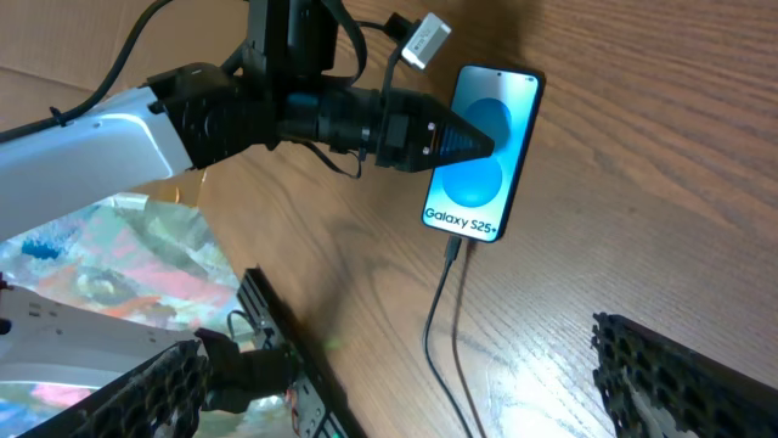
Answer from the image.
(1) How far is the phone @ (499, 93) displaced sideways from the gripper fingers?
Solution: 10.5 centimeters to the right
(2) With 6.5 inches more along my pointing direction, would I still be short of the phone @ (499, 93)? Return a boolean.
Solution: true
